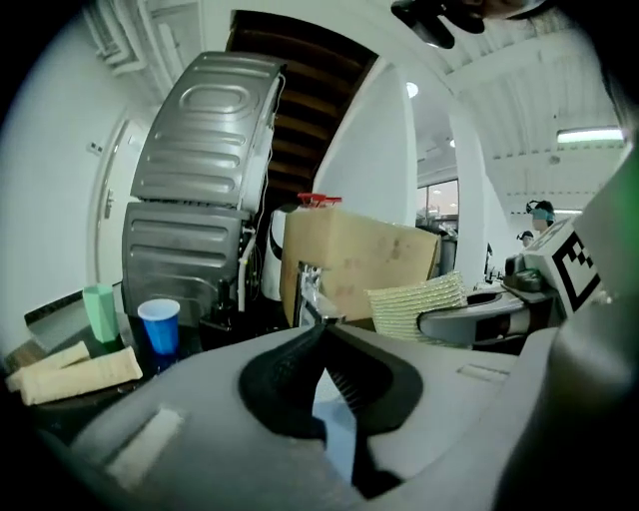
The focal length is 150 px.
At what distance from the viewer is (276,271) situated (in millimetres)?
1204

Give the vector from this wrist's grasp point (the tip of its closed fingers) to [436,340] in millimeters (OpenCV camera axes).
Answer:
(106, 36, 5)

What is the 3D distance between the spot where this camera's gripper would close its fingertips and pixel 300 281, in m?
0.200

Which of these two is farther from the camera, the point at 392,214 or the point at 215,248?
the point at 392,214

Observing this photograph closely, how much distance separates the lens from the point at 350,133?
1.345 m

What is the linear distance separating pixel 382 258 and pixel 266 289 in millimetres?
1079

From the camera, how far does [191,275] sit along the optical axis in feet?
1.469

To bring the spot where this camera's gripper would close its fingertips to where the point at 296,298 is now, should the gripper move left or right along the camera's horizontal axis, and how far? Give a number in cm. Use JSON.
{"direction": "left", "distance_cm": 6.4}

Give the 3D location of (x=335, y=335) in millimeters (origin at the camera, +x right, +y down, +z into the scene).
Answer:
(9, 54, 89)

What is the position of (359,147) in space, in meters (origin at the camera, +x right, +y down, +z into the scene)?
(0.347, -0.949, 1.191)

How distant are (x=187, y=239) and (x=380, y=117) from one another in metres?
1.492

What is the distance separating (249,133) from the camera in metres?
0.467

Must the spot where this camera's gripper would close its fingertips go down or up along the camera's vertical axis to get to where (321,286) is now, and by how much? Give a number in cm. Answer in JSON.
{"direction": "down", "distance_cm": 3.7}

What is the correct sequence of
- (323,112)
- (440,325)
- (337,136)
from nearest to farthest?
1. (440,325)
2. (323,112)
3. (337,136)

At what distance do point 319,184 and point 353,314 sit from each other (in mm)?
1979

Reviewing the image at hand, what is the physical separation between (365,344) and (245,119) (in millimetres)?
766

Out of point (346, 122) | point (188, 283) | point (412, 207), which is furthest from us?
point (346, 122)

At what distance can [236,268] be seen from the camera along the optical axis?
0.514 metres

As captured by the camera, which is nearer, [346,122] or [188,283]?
[188,283]

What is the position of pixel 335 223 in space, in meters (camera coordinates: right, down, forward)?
(0.034, -0.068, 0.355)

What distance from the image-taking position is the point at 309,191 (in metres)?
2.129

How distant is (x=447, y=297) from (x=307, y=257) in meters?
0.377

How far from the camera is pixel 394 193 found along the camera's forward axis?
837 mm

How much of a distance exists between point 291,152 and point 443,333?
195.8 cm

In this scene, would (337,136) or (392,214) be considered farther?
(337,136)

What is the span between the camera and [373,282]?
0.435 meters

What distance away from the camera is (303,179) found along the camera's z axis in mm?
1971
